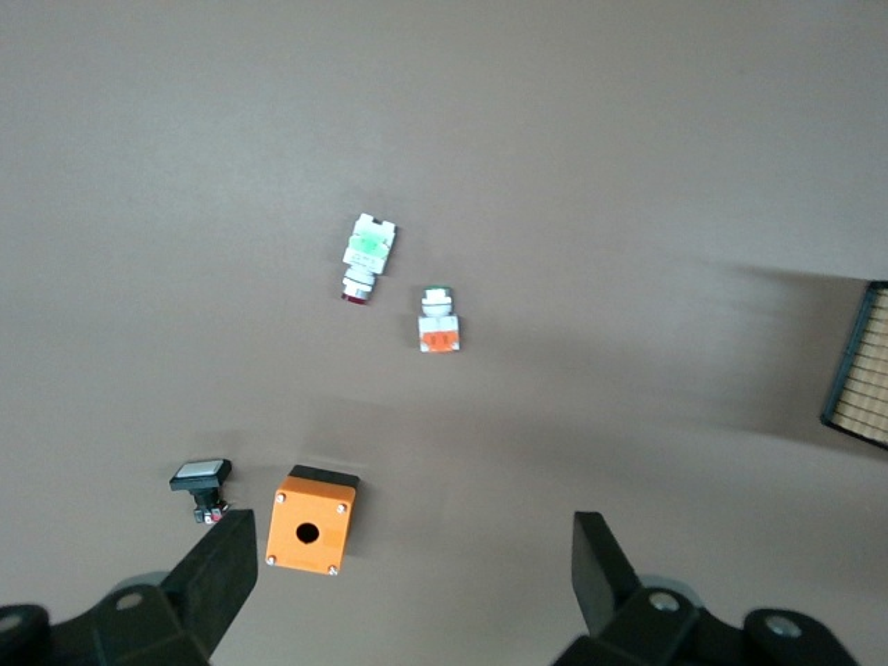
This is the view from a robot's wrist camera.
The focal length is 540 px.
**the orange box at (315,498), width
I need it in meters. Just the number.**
0.074

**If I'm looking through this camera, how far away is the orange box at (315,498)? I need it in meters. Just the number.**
0.504

